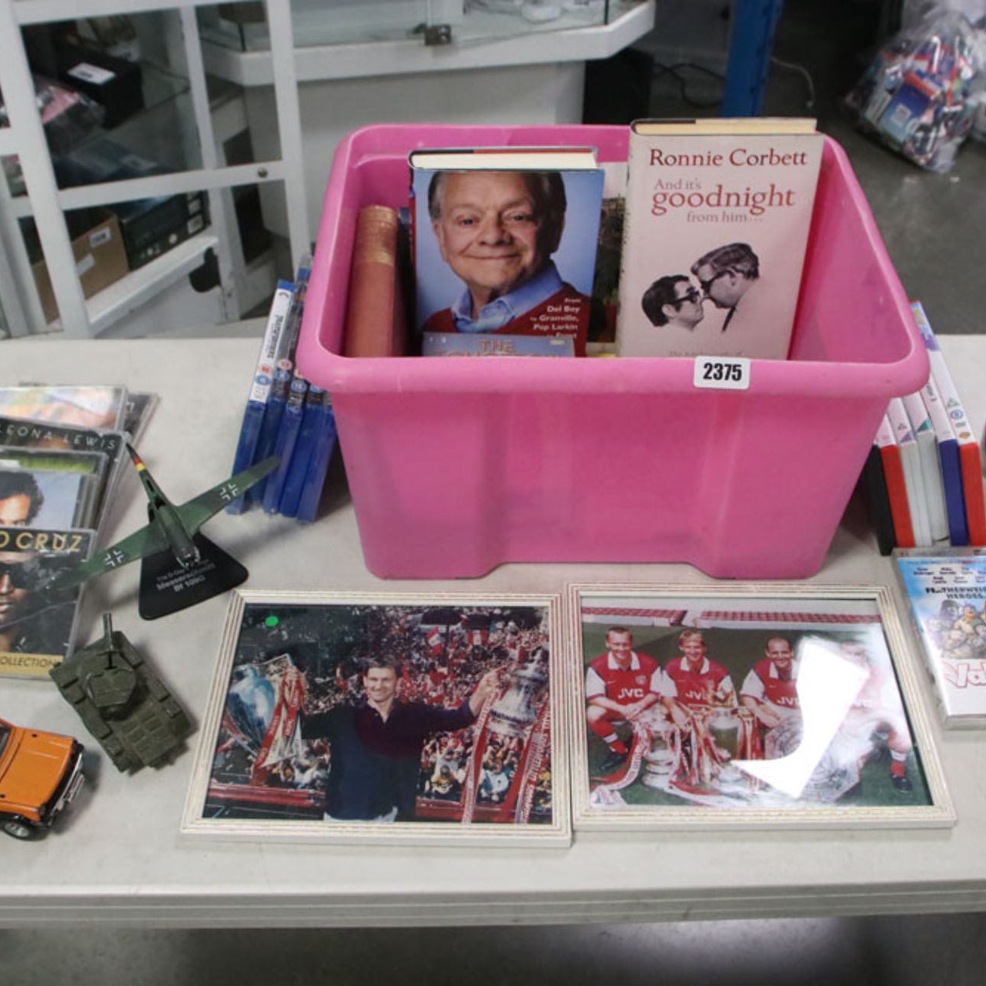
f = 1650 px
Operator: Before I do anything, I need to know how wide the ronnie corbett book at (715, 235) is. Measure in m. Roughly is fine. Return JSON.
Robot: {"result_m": 0.14}
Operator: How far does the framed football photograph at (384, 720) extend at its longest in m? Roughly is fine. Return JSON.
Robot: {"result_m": 0.25}
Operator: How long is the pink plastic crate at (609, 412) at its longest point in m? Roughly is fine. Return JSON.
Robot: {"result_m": 0.43}
